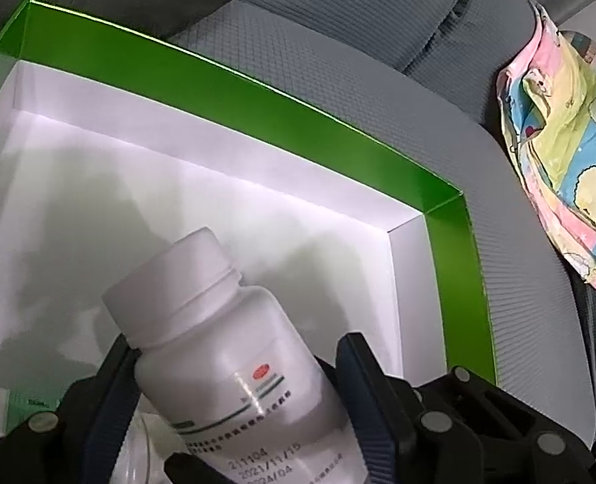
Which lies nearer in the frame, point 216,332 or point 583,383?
point 216,332

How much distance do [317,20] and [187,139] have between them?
309 mm

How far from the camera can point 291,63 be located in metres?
0.330

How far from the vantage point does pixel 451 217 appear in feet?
0.846

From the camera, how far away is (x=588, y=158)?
0.689 metres

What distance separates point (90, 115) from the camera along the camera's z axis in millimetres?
172

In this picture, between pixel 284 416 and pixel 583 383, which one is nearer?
pixel 284 416

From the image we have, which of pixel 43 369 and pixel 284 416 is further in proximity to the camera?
pixel 43 369

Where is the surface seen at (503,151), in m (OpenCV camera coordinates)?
(0.379, -0.161, 0.665)

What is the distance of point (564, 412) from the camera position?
481 mm

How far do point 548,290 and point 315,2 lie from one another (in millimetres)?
551

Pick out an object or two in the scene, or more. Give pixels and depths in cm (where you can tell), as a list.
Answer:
- colourful cloth (585, 163): 69.0 cm
- white pill bottle (217, 337): 9.0 cm
- small green-labelled bottle (26, 403)

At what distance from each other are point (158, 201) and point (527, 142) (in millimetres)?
682

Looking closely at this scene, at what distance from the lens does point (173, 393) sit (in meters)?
0.089

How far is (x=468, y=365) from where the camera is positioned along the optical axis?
220 millimetres

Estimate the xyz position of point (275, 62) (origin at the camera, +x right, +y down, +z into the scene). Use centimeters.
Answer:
(-1.6, -14.8, 31.5)

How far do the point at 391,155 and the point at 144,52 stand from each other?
14.0 centimetres

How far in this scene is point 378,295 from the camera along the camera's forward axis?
27.2 cm
